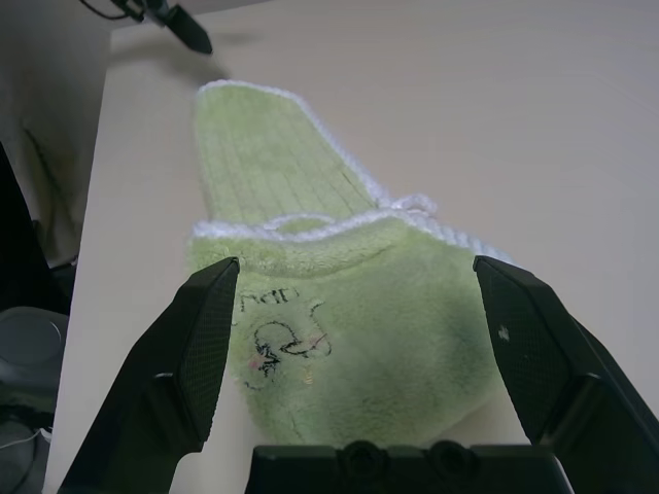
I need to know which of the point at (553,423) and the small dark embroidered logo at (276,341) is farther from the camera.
the small dark embroidered logo at (276,341)

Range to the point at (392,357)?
roughly 17.0 centimetres

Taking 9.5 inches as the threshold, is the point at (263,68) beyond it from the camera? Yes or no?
yes

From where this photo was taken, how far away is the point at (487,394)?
roughly 16.6 centimetres

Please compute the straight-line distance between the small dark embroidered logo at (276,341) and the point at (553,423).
roughly 11.6 centimetres

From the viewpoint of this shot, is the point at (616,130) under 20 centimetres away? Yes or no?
no

